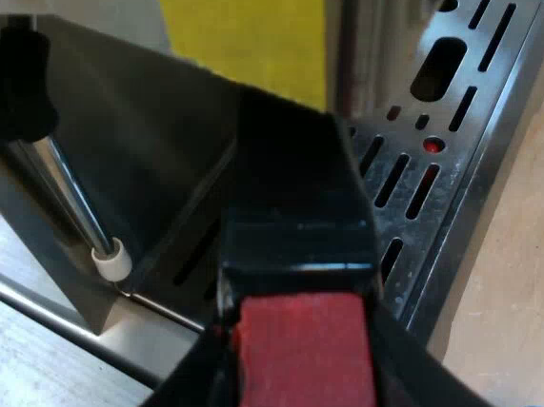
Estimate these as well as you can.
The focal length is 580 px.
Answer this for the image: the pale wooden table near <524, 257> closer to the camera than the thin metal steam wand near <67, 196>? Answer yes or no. No
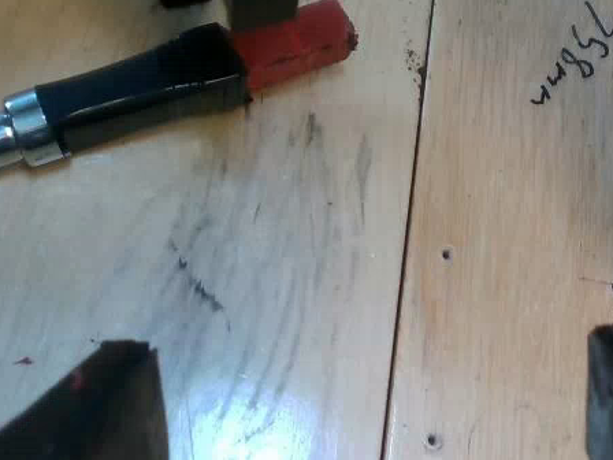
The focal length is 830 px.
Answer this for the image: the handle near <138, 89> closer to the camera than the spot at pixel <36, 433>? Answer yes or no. No
